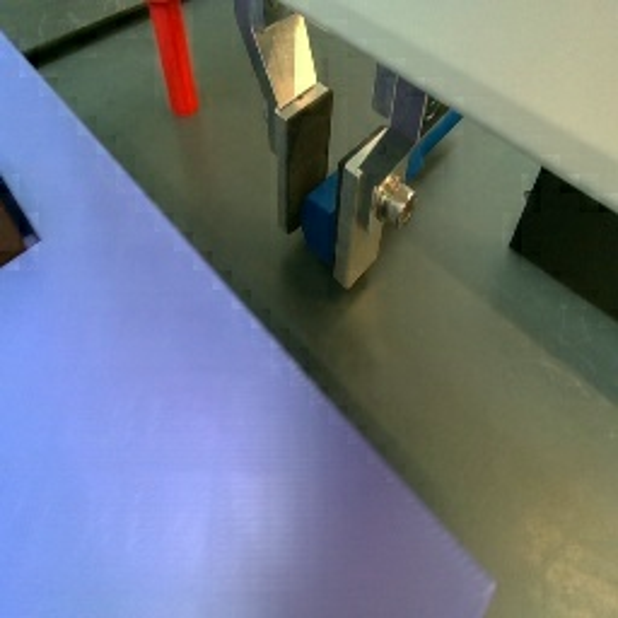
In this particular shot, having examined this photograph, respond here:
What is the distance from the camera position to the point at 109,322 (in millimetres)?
74

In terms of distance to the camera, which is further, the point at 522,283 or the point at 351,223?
the point at 522,283

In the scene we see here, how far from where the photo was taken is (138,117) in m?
0.212

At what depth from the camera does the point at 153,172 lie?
0.614 ft

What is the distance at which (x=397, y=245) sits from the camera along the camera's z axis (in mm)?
161

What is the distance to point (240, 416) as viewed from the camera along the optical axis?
64 mm

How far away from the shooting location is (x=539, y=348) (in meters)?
0.136

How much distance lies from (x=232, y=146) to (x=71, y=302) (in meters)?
0.137

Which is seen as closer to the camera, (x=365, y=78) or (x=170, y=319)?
(x=170, y=319)

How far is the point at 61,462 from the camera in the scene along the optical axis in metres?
0.061

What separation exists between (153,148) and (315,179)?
0.358 ft

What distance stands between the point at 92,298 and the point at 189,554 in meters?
0.045

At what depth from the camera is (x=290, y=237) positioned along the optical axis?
164mm

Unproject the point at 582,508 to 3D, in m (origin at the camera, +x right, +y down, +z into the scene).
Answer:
(0.082, 0.043, 0.109)

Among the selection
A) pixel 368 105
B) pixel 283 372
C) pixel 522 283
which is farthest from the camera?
pixel 368 105

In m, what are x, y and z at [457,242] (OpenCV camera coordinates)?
(0.067, -0.022, 0.162)

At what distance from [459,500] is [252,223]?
11.5cm

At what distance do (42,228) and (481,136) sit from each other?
201mm

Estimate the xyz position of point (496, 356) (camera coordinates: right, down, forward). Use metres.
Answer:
(0.069, 0.012, 0.134)

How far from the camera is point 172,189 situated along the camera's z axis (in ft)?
0.591

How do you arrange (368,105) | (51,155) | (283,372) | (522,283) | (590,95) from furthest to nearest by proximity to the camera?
1. (368,105)
2. (522,283)
3. (51,155)
4. (283,372)
5. (590,95)

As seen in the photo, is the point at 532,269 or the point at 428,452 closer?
the point at 428,452

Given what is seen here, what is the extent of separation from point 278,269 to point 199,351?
0.284ft
